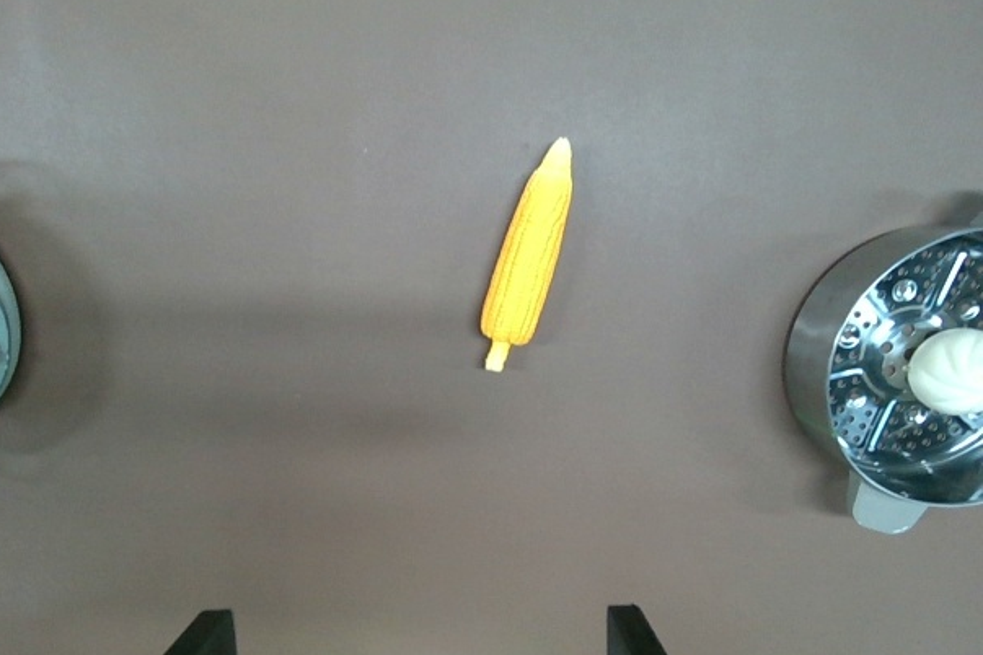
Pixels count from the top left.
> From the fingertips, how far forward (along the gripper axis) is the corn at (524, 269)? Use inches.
About 15.5in
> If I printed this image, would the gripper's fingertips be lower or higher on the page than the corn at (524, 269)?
Lower
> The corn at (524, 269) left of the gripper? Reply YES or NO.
NO
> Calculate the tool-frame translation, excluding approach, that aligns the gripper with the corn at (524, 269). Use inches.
2.6in right, then 4.5in up
